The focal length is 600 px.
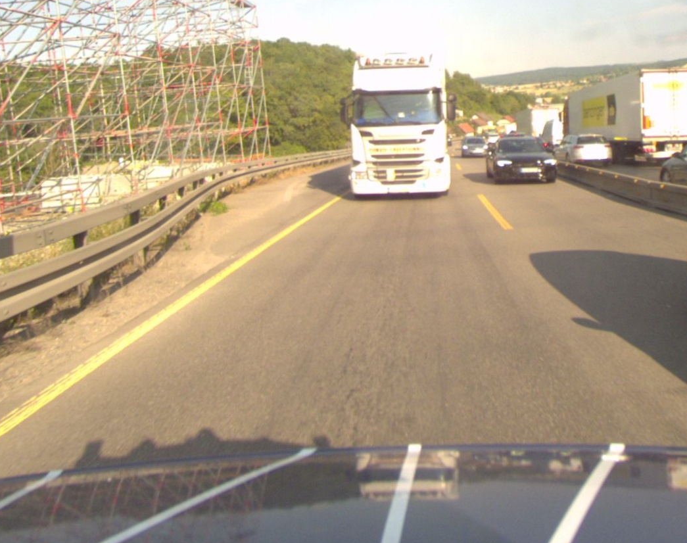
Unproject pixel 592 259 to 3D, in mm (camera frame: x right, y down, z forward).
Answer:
(3250, -135, 7589)

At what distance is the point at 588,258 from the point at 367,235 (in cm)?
396

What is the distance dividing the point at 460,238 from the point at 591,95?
79.2 ft

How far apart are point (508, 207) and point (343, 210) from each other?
3.83 meters

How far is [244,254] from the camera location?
9.26m

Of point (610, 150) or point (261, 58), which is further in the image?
point (261, 58)

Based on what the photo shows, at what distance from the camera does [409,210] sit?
1347 centimetres

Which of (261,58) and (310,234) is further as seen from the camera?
(261,58)

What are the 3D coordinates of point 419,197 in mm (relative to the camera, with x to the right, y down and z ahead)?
(2087, -1954, 15956)

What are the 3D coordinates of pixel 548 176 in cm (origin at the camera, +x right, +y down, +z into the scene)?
(652, -292, 1817)

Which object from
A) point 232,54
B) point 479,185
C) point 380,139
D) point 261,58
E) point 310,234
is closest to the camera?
point 310,234

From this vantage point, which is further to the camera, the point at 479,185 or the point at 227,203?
the point at 479,185

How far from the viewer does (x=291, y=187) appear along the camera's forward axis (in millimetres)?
21055

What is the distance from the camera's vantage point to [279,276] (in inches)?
305

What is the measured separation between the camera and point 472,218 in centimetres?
1172

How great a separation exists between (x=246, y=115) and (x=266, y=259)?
19995 millimetres

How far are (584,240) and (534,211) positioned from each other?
11.9 feet

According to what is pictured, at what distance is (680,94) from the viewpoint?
21.4m

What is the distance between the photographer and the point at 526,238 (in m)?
9.31

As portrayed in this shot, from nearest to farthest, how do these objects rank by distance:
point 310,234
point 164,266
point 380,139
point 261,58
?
point 164,266 < point 310,234 < point 380,139 < point 261,58

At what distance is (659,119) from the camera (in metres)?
21.8

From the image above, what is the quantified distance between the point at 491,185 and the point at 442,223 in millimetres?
7906

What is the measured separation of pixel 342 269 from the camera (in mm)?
7954
